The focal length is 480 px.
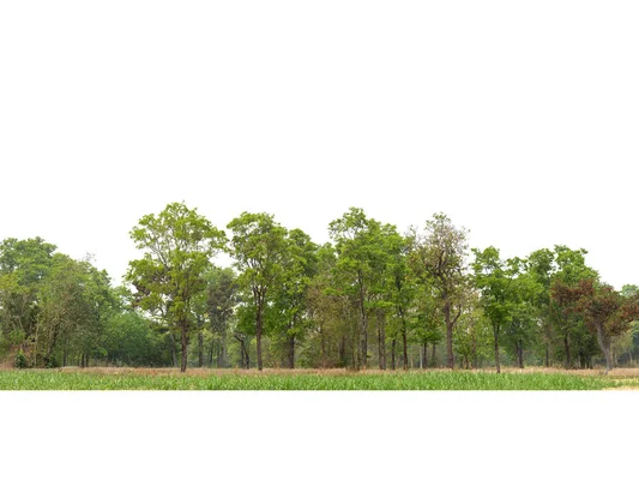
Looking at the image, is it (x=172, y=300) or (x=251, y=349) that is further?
(x=251, y=349)

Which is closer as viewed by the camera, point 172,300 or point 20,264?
point 172,300

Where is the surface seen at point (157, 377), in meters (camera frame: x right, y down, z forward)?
(-10.94, 9.29, 32.35)

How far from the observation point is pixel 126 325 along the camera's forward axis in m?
77.3

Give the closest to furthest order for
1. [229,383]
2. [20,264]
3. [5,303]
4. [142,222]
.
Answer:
1. [229,383]
2. [142,222]
3. [5,303]
4. [20,264]

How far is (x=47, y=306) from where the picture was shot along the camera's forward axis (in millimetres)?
53853

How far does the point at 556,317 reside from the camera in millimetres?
60059

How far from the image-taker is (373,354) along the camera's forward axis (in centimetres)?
7670

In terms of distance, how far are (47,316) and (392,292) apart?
3880cm

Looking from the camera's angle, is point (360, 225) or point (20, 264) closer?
point (360, 225)

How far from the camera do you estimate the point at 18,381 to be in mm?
32051

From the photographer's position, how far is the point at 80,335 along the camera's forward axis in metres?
59.1

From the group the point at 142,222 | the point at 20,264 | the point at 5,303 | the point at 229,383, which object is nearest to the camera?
the point at 229,383

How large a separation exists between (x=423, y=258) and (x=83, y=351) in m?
47.4

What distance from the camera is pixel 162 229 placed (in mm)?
45941

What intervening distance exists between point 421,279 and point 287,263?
577 inches

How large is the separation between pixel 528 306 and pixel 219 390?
47.3 metres

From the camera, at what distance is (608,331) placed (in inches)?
1733

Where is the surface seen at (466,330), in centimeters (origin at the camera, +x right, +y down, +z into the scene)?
(1954, 1199, 6309)

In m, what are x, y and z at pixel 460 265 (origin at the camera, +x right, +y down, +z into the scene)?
(14.17, 2.58, 47.69)

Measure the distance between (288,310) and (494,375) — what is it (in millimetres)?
26138

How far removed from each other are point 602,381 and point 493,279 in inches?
811

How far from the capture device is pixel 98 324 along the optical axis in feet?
217
